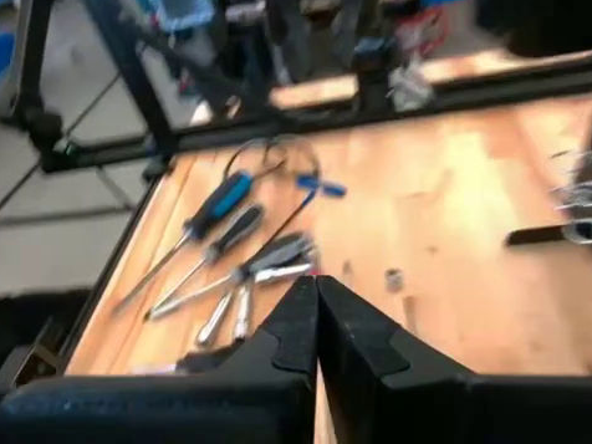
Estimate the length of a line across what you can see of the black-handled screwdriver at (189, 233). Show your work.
Real span: about 25.0 cm
Endpoints: (112, 311), (249, 174)
Span in the image = sqrt((249 - 112)^2 + (311 - 174)^2) = 194 px
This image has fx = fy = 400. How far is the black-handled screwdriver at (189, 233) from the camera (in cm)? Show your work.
Distance = focal length * real span / span in the image = 400 * 25.0 / 194 = 51.5 cm
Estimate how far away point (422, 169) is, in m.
0.530
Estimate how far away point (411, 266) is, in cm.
42.4
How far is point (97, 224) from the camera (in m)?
2.040
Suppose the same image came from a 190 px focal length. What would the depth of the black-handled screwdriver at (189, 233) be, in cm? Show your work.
Distance = focal length * real span / span in the image = 190 * 25.0 / 194 = 24.5 cm
